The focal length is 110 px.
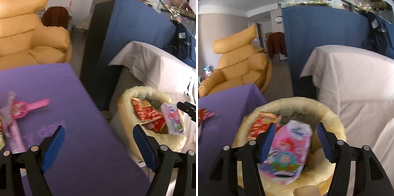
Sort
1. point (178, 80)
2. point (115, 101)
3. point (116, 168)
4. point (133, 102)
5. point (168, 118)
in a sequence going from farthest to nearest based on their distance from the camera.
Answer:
1. point (115, 101)
2. point (178, 80)
3. point (133, 102)
4. point (168, 118)
5. point (116, 168)

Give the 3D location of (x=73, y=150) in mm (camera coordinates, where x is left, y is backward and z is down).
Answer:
(45, -177, 96)

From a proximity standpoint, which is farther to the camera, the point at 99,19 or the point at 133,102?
the point at 99,19

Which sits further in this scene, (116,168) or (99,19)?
(99,19)

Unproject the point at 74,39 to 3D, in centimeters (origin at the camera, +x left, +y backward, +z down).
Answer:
(70.5, -279.1, -176.2)

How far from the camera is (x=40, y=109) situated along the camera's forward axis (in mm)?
220

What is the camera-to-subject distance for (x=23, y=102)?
200 millimetres

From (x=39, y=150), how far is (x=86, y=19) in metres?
3.449

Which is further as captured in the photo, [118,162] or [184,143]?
[184,143]

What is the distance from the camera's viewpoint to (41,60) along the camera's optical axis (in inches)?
19.11

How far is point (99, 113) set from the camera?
0.868 ft

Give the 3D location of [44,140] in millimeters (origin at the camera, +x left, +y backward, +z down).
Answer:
(47, -79, 37)

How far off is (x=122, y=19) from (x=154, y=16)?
0.247 meters

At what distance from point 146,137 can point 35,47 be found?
806 mm

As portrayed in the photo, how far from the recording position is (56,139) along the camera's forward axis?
0.085 meters

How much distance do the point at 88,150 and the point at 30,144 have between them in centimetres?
11.2

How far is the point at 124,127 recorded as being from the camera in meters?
0.230

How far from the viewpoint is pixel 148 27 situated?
0.513m

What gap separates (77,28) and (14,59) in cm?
256.4

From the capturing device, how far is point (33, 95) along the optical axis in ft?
0.796

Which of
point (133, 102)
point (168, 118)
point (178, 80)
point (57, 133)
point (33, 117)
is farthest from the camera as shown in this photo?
point (178, 80)

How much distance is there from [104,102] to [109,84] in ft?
0.580

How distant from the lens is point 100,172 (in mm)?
154
